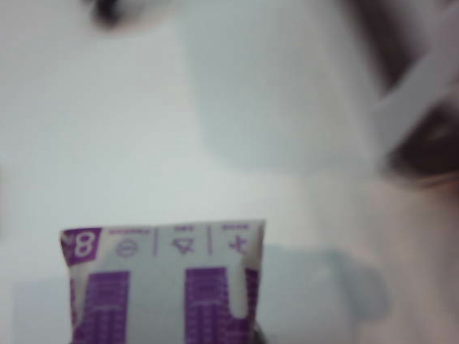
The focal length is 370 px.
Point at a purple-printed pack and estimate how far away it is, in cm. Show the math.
Pixel: (163, 295)
Opposite edges: (70, 307), (257, 299)
Size in the image = √((257 − 70)² + (307 − 299)²) = 187 px
Actual size ≈ 4.4 cm
Distance from the camera = focal length × actual size ÷ size in the image = 370 × 4.4 ÷ 187 = 8.7 cm
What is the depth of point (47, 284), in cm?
16.8
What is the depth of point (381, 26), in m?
0.189
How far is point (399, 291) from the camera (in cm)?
16.7
